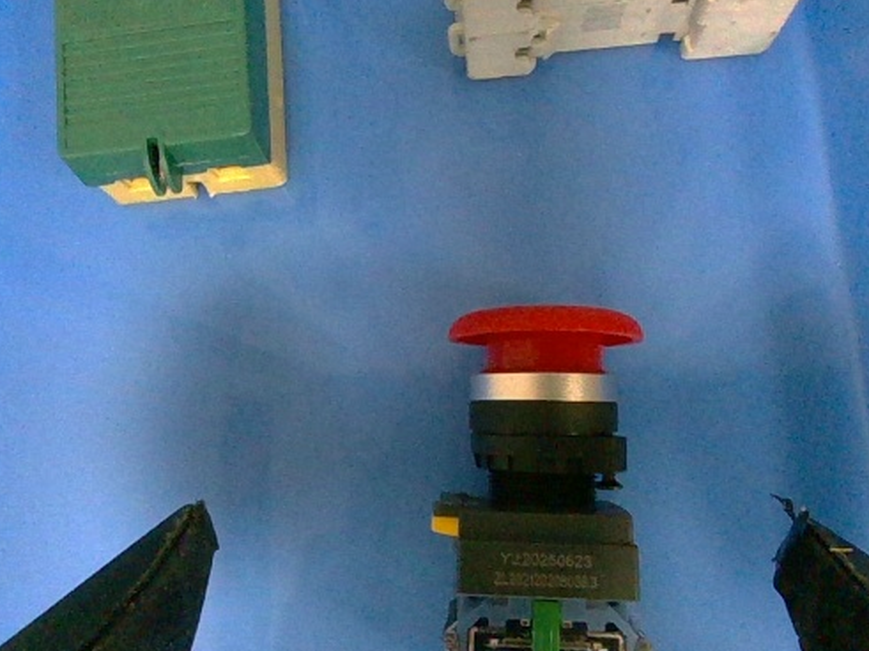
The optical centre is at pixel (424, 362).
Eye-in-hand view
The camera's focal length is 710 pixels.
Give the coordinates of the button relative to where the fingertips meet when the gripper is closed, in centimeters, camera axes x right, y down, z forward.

[1.1, 1.1, 2.4]

